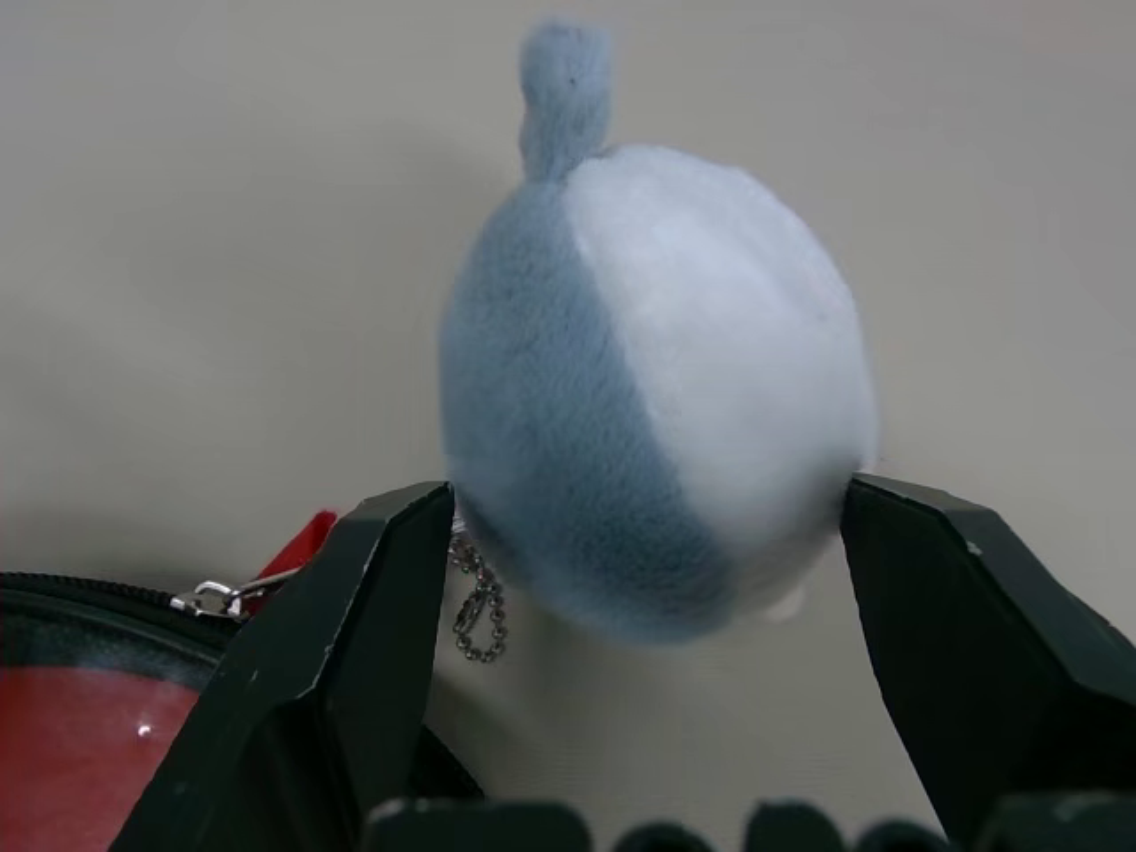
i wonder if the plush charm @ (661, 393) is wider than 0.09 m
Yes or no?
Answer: no
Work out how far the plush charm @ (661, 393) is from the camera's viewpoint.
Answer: 8.2 cm
